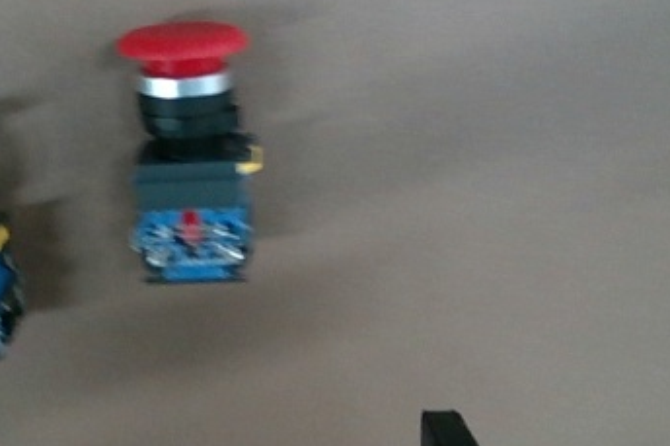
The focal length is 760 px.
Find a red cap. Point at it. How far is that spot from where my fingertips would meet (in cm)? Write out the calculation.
Where the fingertips would meet: pixel (200, 427), depth ≈ 16.4 cm
Red cap: pixel (191, 47), depth ≈ 21.5 cm
Ahead = object depth − fingertip depth = 21.5 − 16.4 = 5.1 cm
Right of the fingertips ≈ -0.6 cm
Down from the fingertips ≈ -9.0 cm
Straight-line distance = √(ahead² + right² + down²) = √(5.1² + (-0.6)² + (-9.0)²) = 10.4 cm
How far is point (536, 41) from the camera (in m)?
0.246
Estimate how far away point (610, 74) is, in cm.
24.9
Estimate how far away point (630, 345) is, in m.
0.274
